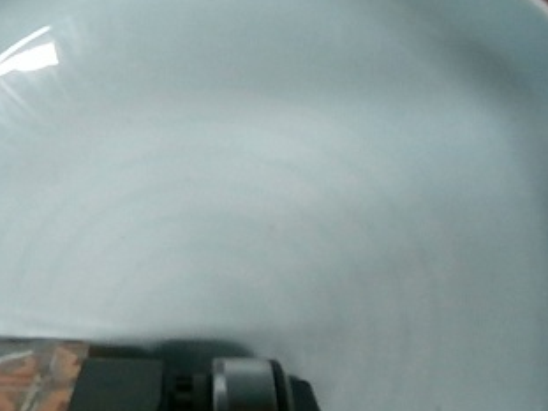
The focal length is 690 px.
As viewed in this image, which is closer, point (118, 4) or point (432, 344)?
point (118, 4)

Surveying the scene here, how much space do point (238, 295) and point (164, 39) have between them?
0.056 meters

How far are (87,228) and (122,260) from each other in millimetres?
10

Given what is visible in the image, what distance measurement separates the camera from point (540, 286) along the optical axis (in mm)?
150

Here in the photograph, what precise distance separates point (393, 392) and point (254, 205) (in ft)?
0.170

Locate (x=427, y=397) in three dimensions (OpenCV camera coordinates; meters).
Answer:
(0.033, 0.042, 0.157)

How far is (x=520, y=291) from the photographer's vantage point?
0.151 m

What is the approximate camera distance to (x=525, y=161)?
0.467ft

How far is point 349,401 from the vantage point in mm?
156

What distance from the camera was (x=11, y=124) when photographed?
13.5 cm

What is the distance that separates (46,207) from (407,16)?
82 millimetres

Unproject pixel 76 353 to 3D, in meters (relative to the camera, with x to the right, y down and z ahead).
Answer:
(-0.042, 0.032, 0.143)

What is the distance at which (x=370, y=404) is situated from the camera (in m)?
0.156

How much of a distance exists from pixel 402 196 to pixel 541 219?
27 millimetres

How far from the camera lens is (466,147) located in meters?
0.143

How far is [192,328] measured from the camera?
0.491 ft

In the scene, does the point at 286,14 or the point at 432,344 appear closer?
the point at 286,14

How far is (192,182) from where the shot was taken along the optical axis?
14.2cm

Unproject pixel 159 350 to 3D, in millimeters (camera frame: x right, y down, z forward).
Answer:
(-25, 32, 151)

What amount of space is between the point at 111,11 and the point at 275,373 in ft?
0.258
